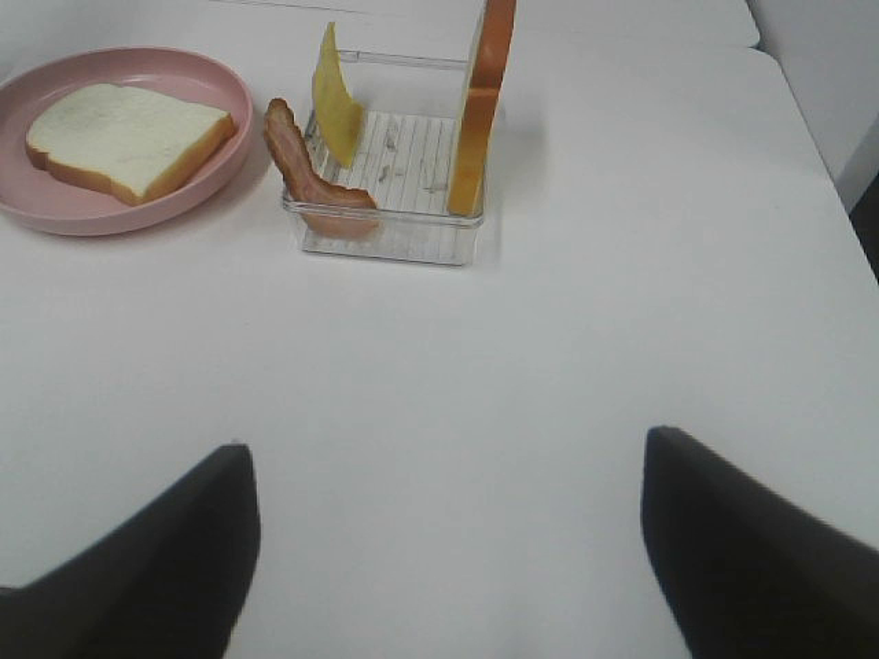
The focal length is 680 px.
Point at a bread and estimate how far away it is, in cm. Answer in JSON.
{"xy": [127, 143], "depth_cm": 49.7}
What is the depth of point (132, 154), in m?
0.49
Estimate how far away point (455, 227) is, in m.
0.44
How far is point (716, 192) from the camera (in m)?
0.53
